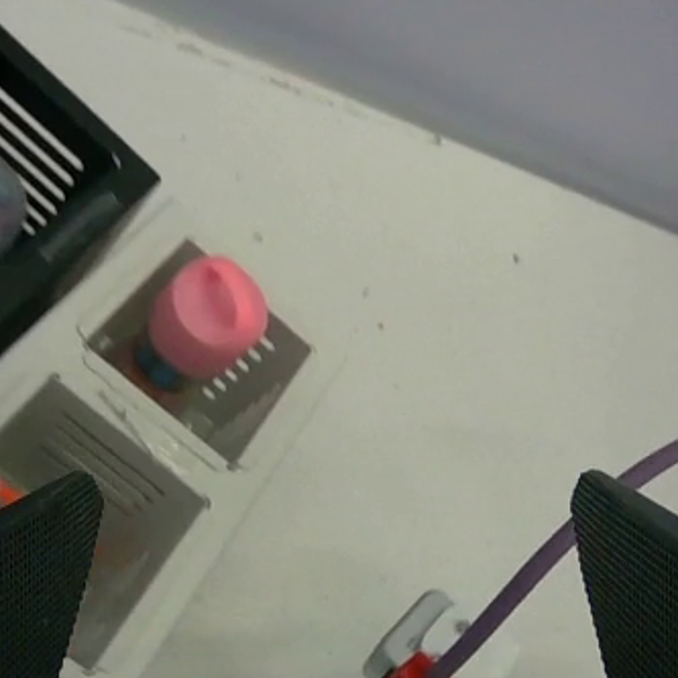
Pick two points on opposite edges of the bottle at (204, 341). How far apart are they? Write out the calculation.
Physical size ≈ 4.0 cm
Endpoints: (159, 296), (231, 368)
Size in the image = √((231 - 159)² + (368 - 296)²) = 102 px
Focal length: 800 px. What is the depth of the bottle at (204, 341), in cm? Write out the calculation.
Distance = focal length × physical size / size in the image = 800 × 4.0 / 102 = 31.4 cm
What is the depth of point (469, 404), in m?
0.601
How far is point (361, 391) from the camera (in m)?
0.542
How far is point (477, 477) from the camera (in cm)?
57.9
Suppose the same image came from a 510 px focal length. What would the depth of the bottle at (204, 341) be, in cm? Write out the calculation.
Distance = focal length × physical size / size in the image = 510 × 4.0 / 102 = 20.0 cm
